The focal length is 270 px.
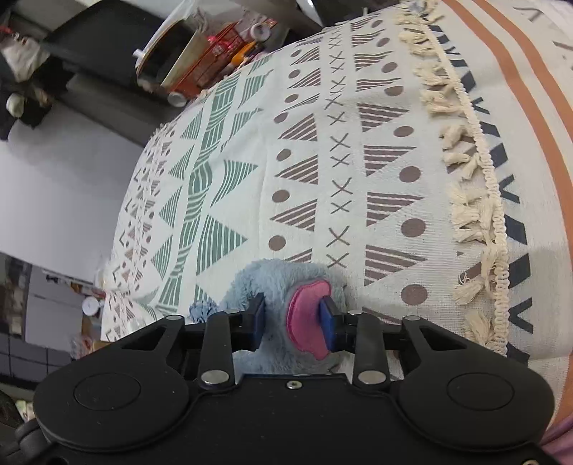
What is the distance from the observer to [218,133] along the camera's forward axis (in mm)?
379

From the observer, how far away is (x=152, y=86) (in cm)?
60.0

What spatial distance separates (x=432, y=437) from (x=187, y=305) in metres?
0.29

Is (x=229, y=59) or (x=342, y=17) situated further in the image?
(x=342, y=17)

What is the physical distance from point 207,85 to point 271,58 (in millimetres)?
195

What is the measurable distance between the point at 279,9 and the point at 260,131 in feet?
1.15

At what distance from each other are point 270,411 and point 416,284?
0.14m

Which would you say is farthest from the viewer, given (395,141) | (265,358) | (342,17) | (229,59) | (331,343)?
(342,17)

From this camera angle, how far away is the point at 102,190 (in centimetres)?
126.2

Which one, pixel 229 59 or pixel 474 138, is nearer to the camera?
pixel 474 138

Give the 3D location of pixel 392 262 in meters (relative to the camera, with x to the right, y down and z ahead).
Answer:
(0.068, 0.018, 0.175)

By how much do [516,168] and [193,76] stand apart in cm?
55.7

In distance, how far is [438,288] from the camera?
0.15m

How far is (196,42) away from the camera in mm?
412

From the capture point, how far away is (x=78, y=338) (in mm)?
1755

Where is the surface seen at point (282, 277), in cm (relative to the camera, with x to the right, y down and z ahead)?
(-0.6, 2.1, 13.7)

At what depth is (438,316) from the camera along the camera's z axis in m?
0.14

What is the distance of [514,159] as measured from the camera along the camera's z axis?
13.3cm

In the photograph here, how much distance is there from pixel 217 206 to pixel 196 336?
232mm

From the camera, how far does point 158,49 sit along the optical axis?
1.271ft

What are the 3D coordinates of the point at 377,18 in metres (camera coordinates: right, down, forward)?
(0.107, -0.279, 0.247)

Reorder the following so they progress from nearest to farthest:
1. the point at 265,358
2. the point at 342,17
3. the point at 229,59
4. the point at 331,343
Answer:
1. the point at 331,343
2. the point at 265,358
3. the point at 229,59
4. the point at 342,17

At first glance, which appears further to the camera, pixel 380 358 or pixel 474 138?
pixel 474 138
